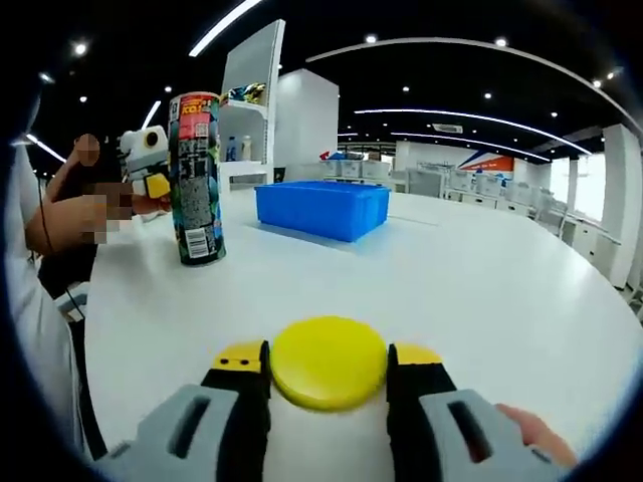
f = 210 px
distance the white table at pixel column 482, row 291 to the yellow lid at pixel column 329, row 362 = 18.2cm
the blue box at pixel column 322, row 207 vs the surface at column 281, row 365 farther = the blue box at pixel column 322, row 207
camera range to the surface at column 248, row 338 = 12.6cm
the white table at pixel column 482, row 291 observed depth = 17.8cm
the yellow lid at pixel column 329, row 362 depth (from camera) = 9.0cm
the surface at column 413, row 315 distance from viewpoint = 15.4cm
